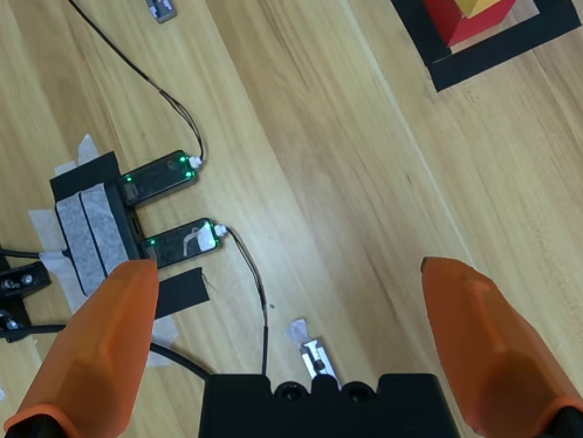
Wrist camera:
**Question:** Could you figure out which of the spot at pixel (x=417, y=107) and the spot at pixel (x=444, y=413) is farther away?
**Answer:** spot at pixel (x=417, y=107)

**Question:** camera to the spot at pixel (x=201, y=340) distance pls
Report lengths in inches. Roughly is fine.
**Answer:** 13

**Question:** What's the distance from my viewpoint to the spot at pixel (x=575, y=95), in inches? Roughly is fine.
**Answer:** 12

**Question:** Is the camera closer to the spot at pixel (x=262, y=259) than to the spot at pixel (x=512, y=436)?
**Answer:** Nope.

**Question:** Camera-to-spot at pixel (x=570, y=143) range, in inches? Roughly is fine.
**Answer:** 12

**Question:** The spot at pixel (x=512, y=436) to the spot at pixel (x=575, y=95), how far, in inches? Roughly is fine.
**Answer:** 11

**Question:** what is distance between the spot at pixel (x=444, y=413) and the spot at pixel (x=201, y=340)
Report lengths in inches. Roughly is fine.
**Answer:** 11

